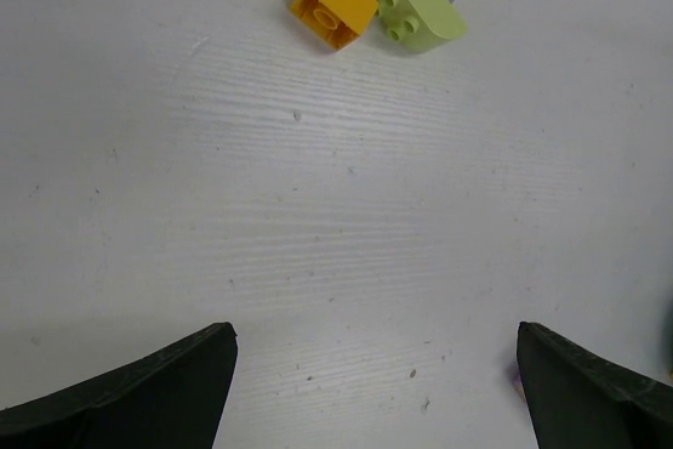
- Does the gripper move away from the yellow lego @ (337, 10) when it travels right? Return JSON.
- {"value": true}
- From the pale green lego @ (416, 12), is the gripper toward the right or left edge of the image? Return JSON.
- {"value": "left"}
